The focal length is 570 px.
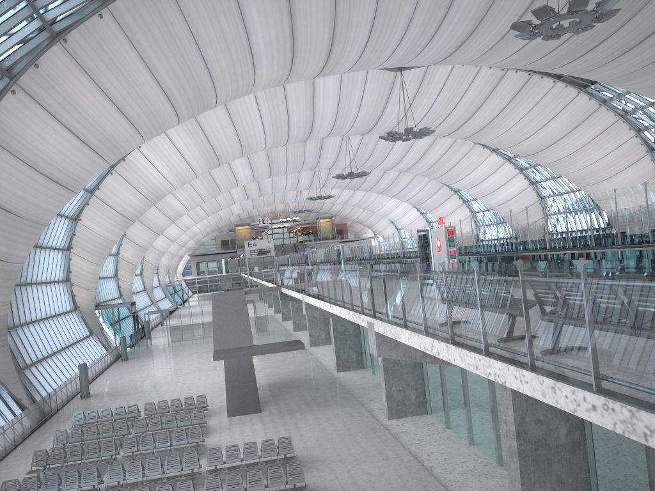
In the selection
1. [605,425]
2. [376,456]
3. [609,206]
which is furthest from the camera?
[376,456]

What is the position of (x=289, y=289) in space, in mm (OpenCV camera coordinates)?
(-1714, 1973, 25539)

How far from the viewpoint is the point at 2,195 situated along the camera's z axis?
929 inches

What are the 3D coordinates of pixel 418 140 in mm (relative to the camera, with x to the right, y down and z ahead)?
(10017, -11563, 62338)

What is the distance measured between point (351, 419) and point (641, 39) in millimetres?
25205

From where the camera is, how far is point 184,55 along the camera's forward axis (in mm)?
23990

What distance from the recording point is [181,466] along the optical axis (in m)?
17.1

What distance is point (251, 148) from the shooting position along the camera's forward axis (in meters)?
46.2

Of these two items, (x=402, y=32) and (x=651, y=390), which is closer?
(x=651, y=390)

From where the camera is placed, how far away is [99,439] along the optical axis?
2238 cm

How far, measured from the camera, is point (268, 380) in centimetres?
3055

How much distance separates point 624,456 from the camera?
10.8m

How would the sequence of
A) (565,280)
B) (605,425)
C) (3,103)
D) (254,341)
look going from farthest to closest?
(254,341) > (3,103) > (565,280) > (605,425)

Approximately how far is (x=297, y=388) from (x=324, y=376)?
259cm

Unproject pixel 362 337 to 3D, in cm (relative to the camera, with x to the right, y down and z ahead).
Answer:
(194, 513, 3149)

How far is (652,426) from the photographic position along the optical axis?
3.91 meters

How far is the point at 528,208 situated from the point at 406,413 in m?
9.37

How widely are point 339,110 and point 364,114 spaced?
7.62 ft

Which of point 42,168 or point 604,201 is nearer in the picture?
point 604,201

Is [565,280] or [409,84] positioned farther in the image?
[409,84]

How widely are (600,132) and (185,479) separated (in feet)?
143

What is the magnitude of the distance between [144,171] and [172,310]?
15.1m

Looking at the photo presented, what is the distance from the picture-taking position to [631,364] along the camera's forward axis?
404 centimetres
